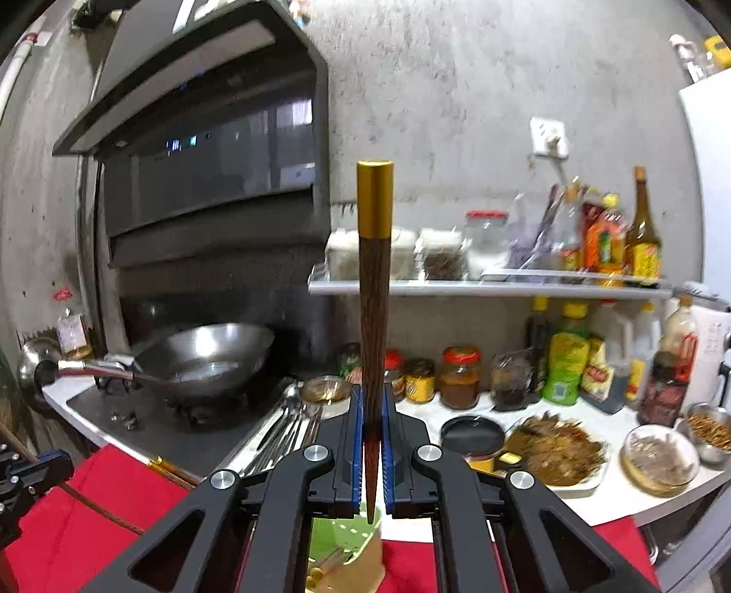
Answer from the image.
Is the distance from the camera to point 571,162 smaller than the distance from the camera to point 366,545? (Y/N) -> N.
From the camera's point of view, is point 231,82 or point 555,489 farther away? -> point 231,82
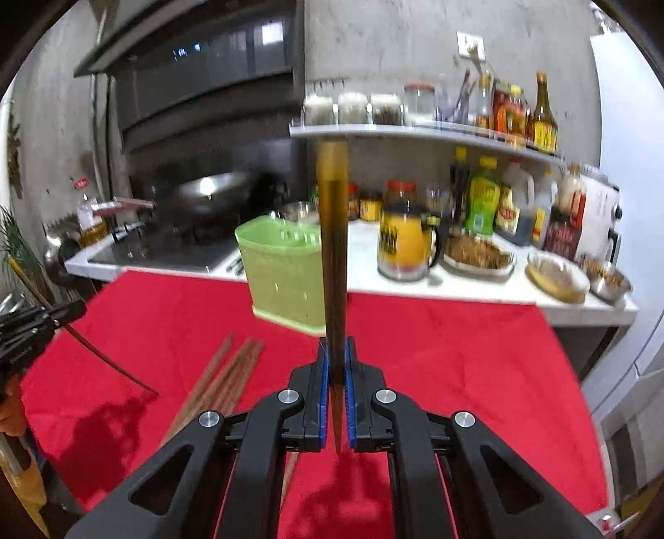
Is the distance from the camera to point 399,350 smaller than the distance from the camera to point 386,399? (Y/N) -> N.
From the camera's point of view, is point 349,74 or point 188,156 farther away? -> point 188,156
